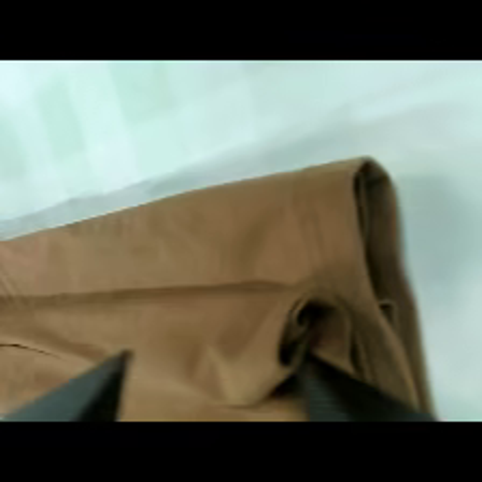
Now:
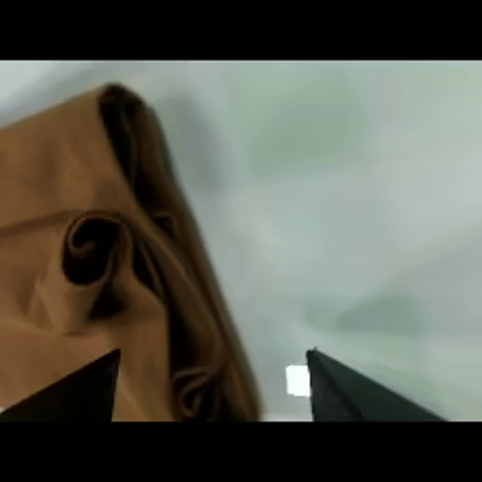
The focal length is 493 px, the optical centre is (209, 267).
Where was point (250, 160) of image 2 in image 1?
[475, 251]
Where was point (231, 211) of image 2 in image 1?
[435, 303]
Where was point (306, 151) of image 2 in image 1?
out of view
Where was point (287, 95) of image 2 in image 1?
out of view
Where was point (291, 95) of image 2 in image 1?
out of view
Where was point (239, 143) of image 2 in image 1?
[464, 231]
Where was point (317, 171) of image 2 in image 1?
out of view
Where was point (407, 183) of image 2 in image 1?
out of view
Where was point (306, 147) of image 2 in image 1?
out of view
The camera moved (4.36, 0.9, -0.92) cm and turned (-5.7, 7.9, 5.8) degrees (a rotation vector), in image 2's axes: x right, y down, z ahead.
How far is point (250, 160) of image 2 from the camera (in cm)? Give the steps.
In image 1: (475, 251)
Lens distortion: small
Without the rotation = (475, 251) rotated by (5.7, -7.9, -5.8) degrees = (390, 182)
Parallax in x = 390 - 250 = 140 px
Pixels from centre = 390 - 209 = 181 px
Depth = (focal length · move right - pixels from centre · move ahead) / parallax = (493 · 4.36 - 181 · (-0.92)) / 140 = (2149.48 - (-166.52)) / 140 = 2316 / 140 = 16.5 cm
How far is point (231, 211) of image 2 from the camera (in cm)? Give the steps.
In image 1: (435, 303)
Lens distortion: small
Without the rotation = (435, 303) rotated by (5.7, -7.9, -5.8) degrees = (357, 235)
Parallax in x = 357 - 231 = 126 px
Pixels from centre = 357 - 209 = 148 px
Depth = (focal length · move right - pixels from centre · move ahead) / parallax = (493 · 4.36 - 148 · (-0.92)) / 126 = (2149.48 - (-136.16)) / 126 = 2285.64 / 126 = 18.1 cm
